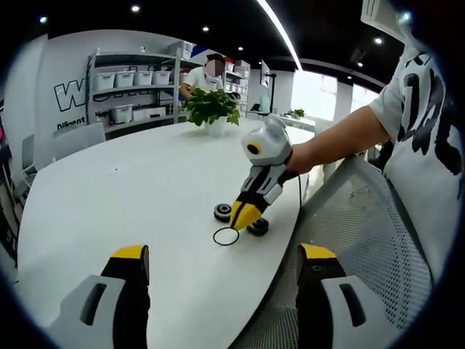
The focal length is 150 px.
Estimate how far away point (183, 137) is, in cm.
90.1
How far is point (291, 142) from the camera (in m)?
0.98
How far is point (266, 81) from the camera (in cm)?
191.1
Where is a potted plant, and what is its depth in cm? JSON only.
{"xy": [212, 108], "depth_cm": 85.2}
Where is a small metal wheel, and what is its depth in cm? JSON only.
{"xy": [221, 212], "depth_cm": 30.5}
